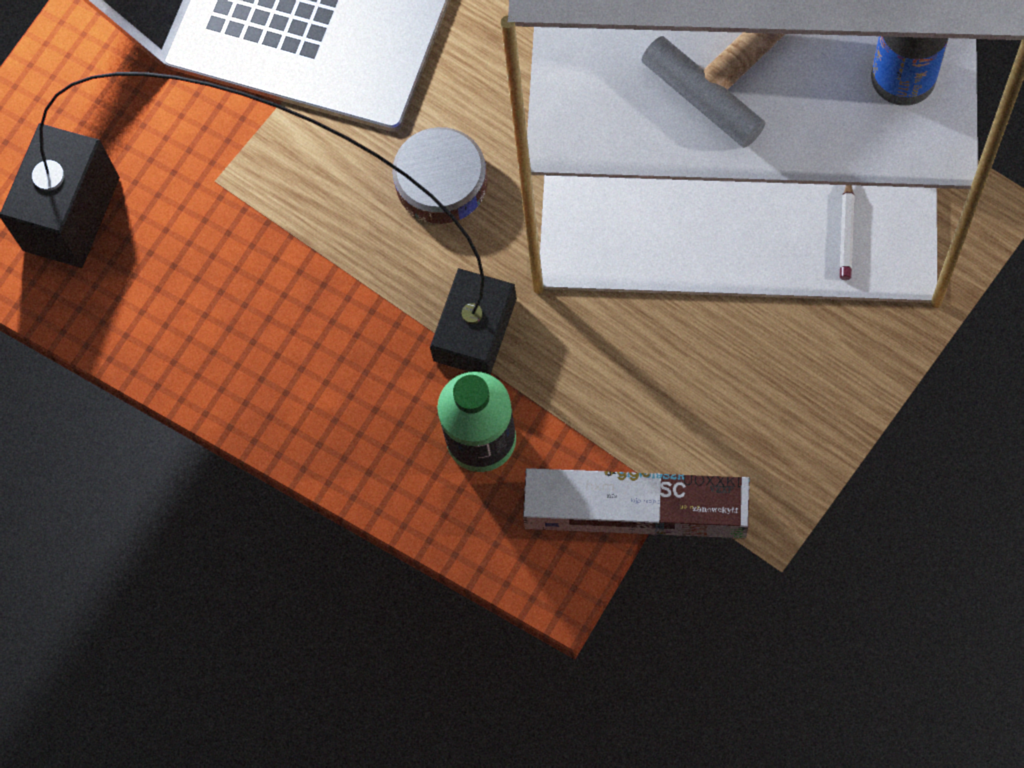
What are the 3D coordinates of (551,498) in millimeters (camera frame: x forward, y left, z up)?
(1853, -34, -98)

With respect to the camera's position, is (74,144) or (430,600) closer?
(74,144)

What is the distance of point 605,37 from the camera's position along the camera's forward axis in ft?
5.77

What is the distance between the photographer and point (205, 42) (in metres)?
2.05

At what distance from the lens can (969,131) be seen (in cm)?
171.4

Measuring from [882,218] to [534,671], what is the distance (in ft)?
2.80

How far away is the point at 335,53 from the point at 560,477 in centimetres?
47.7

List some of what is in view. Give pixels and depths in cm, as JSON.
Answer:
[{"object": "box", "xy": [636, 503], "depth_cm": 184.7}, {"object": "can", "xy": [441, 173], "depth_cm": 196.4}]

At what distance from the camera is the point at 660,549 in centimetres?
262.4

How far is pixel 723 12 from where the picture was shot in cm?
148.6

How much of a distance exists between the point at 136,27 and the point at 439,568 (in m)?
0.58

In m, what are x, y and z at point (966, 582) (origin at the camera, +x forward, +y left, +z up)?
(2.590, -0.544, -0.237)

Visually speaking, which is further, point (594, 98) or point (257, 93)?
point (257, 93)

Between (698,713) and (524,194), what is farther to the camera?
(698,713)

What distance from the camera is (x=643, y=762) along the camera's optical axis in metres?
2.54

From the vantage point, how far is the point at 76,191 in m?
1.92

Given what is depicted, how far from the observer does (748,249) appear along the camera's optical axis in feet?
6.41

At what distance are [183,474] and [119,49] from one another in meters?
0.76
